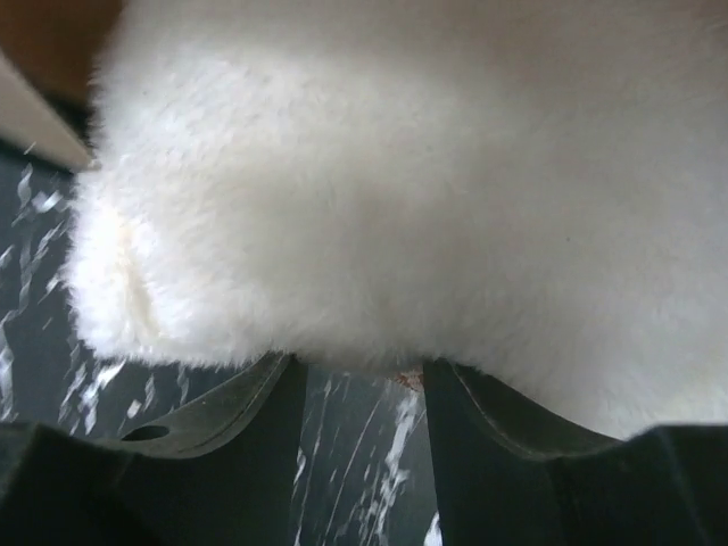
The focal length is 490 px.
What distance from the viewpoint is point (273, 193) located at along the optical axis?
0.13 meters

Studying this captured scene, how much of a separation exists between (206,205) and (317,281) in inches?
1.41

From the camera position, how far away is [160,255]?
132mm

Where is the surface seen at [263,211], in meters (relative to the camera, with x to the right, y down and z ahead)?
(-0.027, -0.016, 0.131)

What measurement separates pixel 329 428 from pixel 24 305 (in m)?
0.20

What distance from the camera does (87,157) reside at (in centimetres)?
13.4

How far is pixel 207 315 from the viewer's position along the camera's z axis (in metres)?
0.13

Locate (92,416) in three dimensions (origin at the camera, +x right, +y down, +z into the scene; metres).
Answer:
(-0.164, 0.087, 0.295)

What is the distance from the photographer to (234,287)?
0.13 meters

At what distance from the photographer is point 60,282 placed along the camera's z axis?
0.29 m

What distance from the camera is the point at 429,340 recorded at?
4.98 inches

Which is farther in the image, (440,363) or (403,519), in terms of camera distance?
(403,519)

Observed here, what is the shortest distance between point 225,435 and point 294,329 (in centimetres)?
5.9

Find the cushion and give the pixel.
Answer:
(456, 193)

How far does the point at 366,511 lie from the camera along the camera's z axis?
0.26 metres

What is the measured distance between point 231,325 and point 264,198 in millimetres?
35

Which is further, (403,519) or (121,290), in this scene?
(403,519)

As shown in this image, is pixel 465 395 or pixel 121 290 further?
pixel 121 290
